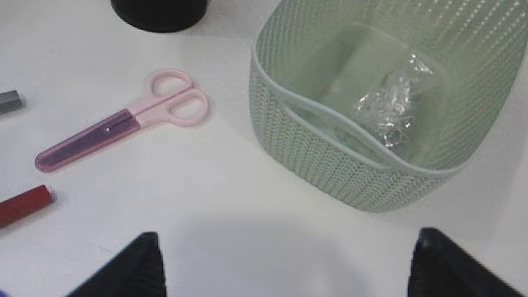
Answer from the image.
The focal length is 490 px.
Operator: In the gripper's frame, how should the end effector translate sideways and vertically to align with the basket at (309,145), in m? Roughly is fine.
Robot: The alignment correction needed for the basket at (309,145) in the end effector's frame is 0.02 m right and 0.05 m down.
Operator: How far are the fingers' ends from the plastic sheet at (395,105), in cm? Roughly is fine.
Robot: 25 cm from the fingertips.
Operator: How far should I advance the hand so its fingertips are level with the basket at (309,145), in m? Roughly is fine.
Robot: I'd say 0.17 m.
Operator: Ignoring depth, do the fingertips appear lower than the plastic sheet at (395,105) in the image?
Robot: Yes.
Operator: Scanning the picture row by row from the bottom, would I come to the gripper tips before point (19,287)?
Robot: No.
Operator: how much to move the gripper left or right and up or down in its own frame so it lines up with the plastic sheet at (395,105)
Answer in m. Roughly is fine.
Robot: The in-plane displacement from the gripper axis to the plastic sheet at (395,105) amounts to 0.08 m right and 0.05 m down.
